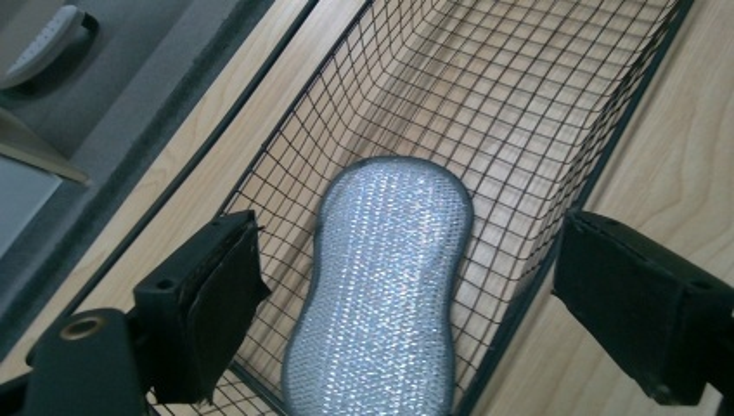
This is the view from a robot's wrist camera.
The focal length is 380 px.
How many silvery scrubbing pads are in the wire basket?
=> There is one silvery pad in the basket.
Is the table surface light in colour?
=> Yes, the table surface is light in colour.
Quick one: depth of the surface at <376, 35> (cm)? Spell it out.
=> Thirty-one centimetres.
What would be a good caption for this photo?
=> A robot gripper reaches over a silvery scrubbing pad in a black wire mesh basket on a wooden table.
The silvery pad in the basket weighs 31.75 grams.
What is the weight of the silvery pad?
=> 31.75 grams
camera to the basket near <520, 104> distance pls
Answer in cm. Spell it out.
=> Twenty-six centimetres.
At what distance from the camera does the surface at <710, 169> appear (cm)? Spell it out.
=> Twenty-one centimetres.
